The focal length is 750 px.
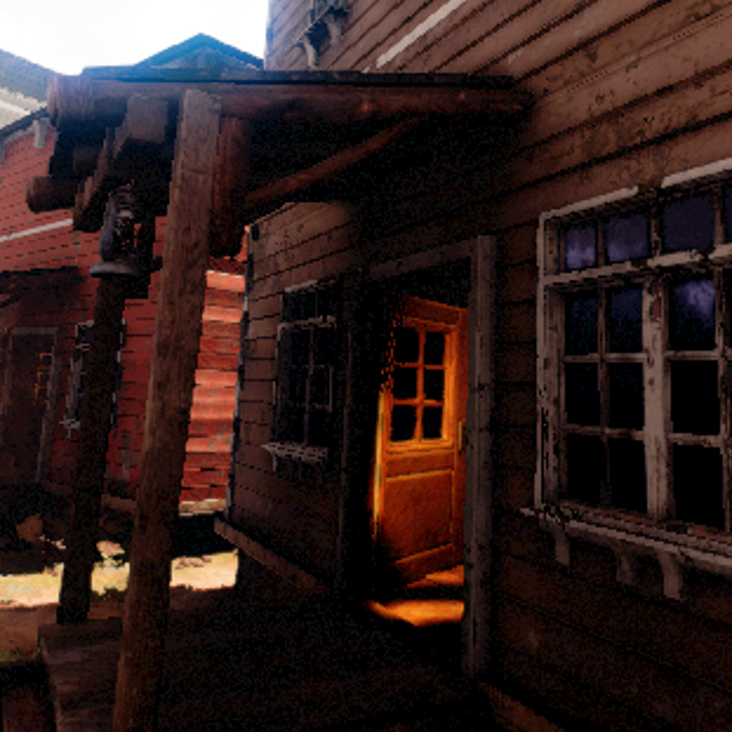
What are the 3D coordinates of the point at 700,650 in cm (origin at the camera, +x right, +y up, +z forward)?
(126, -103, 295)

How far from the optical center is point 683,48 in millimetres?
2969

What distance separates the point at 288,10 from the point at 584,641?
7.18 meters

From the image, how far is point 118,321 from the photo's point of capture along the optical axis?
5.21 metres

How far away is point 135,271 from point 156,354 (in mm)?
555

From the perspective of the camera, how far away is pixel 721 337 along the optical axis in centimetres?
289

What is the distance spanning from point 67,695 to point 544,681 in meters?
2.21

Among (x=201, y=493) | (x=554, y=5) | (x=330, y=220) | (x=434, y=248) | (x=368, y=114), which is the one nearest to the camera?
(x=368, y=114)

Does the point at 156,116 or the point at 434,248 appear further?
the point at 434,248

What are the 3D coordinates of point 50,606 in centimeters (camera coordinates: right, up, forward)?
(-302, -222, 812)

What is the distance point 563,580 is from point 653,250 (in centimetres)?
158

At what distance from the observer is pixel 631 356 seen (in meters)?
3.32

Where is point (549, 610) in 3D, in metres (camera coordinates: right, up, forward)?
(0.88, -1.11, 3.73)

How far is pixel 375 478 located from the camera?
5.71m

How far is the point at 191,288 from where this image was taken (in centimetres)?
317

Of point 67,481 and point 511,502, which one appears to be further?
point 67,481

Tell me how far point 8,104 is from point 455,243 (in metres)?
20.1

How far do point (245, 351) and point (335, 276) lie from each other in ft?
8.25

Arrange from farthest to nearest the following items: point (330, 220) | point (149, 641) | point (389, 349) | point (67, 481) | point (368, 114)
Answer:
1. point (67, 481)
2. point (330, 220)
3. point (389, 349)
4. point (368, 114)
5. point (149, 641)

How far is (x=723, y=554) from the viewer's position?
278cm

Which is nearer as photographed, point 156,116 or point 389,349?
point 156,116

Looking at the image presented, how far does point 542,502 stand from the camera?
3.74 metres

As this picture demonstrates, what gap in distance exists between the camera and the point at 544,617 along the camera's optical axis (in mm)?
3786
